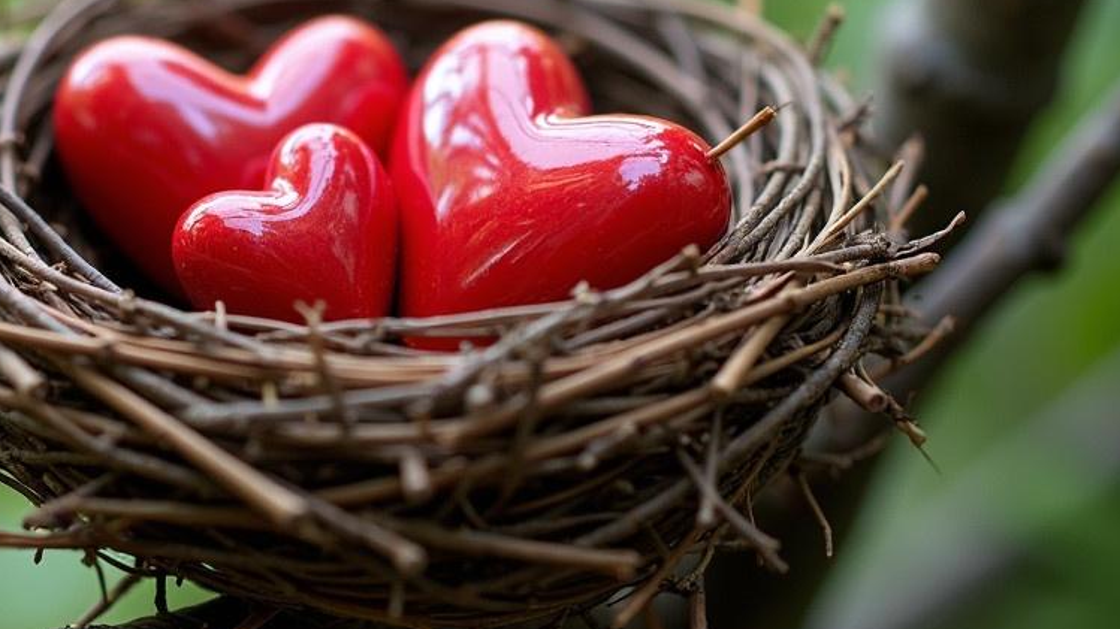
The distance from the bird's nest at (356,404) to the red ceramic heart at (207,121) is 8cm.
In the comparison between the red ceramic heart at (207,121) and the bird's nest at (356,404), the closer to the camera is the bird's nest.
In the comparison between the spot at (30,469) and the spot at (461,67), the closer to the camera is the spot at (30,469).
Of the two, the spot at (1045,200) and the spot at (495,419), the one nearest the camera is the spot at (495,419).
